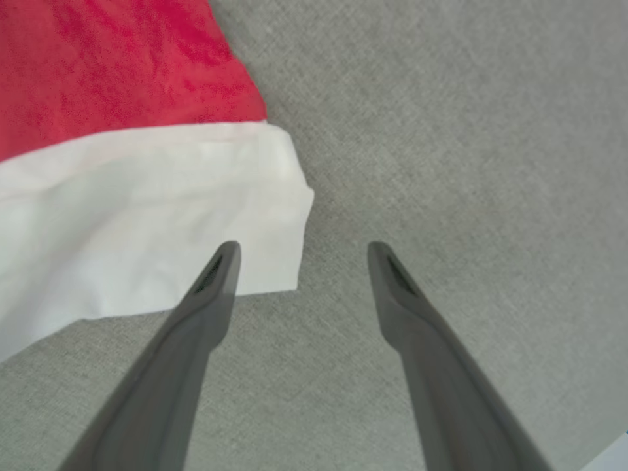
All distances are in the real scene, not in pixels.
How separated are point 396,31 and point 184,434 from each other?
0.147 metres

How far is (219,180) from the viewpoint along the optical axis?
0.371ft

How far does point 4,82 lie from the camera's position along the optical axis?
9.3 centimetres

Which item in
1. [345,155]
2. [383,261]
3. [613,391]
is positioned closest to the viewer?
[383,261]

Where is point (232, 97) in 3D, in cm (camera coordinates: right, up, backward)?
(-2.9, 4.9, -11.2)

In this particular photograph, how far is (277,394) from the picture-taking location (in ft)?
0.534

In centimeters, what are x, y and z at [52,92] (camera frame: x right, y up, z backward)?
(-8.6, 4.7, -9.8)

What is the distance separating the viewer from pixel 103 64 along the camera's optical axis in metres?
0.100

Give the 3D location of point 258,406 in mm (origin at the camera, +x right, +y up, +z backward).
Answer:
(-28, -88, -163)

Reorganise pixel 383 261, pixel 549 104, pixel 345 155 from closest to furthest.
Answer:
pixel 383 261
pixel 345 155
pixel 549 104

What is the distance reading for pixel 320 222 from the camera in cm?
13.7

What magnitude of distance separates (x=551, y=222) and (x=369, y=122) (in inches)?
4.64

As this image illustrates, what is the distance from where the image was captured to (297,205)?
0.122 m

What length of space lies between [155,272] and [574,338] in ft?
0.812

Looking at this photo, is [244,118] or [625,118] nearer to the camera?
[244,118]

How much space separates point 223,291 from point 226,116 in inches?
2.44

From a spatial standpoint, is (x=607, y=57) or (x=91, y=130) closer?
(x=91, y=130)

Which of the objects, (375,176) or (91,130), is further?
(375,176)

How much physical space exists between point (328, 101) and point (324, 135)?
0.50 inches

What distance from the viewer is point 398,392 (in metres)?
0.182

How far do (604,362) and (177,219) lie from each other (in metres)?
0.292

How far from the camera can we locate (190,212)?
11.5 centimetres

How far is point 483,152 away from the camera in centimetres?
14.8
